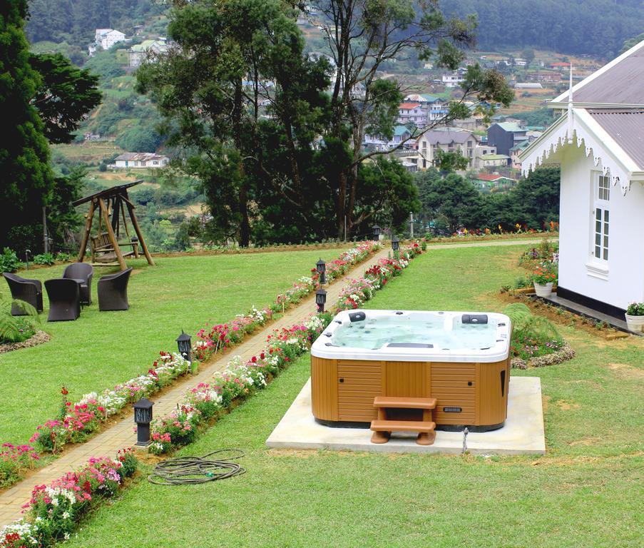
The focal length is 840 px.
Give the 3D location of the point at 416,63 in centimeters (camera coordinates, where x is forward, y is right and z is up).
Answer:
(7006, 786, 1754)

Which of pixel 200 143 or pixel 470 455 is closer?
pixel 470 455

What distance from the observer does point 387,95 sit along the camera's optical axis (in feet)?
101

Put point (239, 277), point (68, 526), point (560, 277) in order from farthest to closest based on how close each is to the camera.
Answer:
point (239, 277), point (560, 277), point (68, 526)

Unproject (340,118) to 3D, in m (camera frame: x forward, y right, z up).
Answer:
(30.80, 0.68, 5.72)

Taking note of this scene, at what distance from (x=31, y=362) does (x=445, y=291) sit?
8219 mm

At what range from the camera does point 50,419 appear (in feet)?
31.9

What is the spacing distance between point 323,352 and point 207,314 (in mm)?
6719

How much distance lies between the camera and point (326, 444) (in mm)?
8773

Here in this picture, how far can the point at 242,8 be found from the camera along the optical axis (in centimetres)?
2728

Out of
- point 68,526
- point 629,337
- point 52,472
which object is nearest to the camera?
point 68,526

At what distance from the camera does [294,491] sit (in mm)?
7539

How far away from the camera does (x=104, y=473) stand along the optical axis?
7.43 metres

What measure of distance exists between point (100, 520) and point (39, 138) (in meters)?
18.2

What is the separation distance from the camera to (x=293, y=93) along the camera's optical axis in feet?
98.1

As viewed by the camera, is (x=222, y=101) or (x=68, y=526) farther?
(x=222, y=101)

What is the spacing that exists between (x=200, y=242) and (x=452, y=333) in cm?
2358

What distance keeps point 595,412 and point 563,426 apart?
62 cm

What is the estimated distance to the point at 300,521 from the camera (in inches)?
272

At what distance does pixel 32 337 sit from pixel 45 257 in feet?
30.8

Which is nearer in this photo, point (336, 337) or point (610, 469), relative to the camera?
point (610, 469)

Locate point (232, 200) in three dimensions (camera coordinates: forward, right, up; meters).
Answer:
(31.61, -3.39, 2.78)

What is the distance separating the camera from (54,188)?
1060 inches
